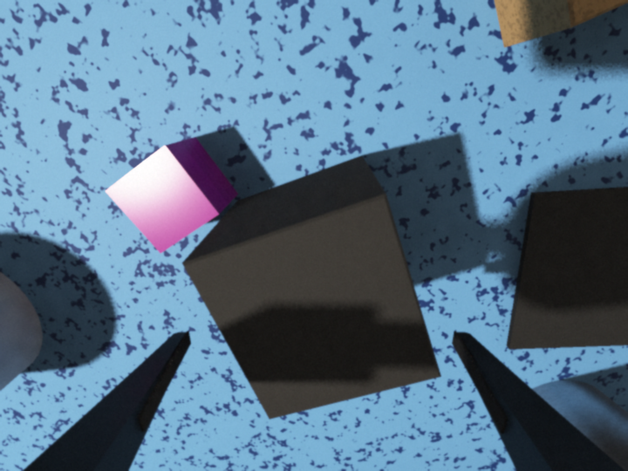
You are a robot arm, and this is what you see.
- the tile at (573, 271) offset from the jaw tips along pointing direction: 4.3cm
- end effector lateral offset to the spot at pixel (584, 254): right 12.6cm
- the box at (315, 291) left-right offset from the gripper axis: left 0.2cm
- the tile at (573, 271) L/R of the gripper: right
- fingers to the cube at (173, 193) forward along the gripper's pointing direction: 1.9cm
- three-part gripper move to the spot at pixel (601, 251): right 13.3cm / up 1.7cm / forward 4.3cm
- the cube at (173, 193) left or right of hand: left
